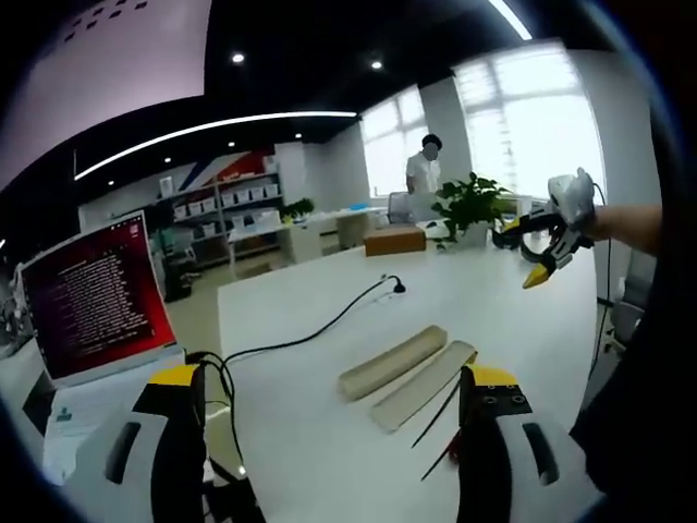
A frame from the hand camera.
(1) At what distance from the camera does the potted plant at column 471, row 203 appear, in cm? Tell me briefly.
Solution: Roughly 97.5 cm.
(2) Identify whichever of the spot at column 400, row 452 and the cardboard box at column 394, row 239 lies farther from the camera. Answer in a sentence.
Solution: The cardboard box at column 394, row 239 is the farther one.
(3) What's the distance to the spot at column 412, row 151 from the camera position, in cm? Tell me briefly.
Solution: Roughly 329.7 cm from the viewpoint.
(4) Compute the norm of the vector from the potted plant at column 471, row 203 to the cardboard box at column 394, row 239. In cm, please. Tell me briefly.
Solution: Approximately 43.5 cm.
(5) whether the spot at column 351, row 234 is farther from the viewer than the spot at column 393, row 331
Solution: yes
(6) The spot at column 236, row 376 from the spot at column 497, row 222, distance, in cm? Answer in a sentence.
Solution: My estimate is 132.4 cm.
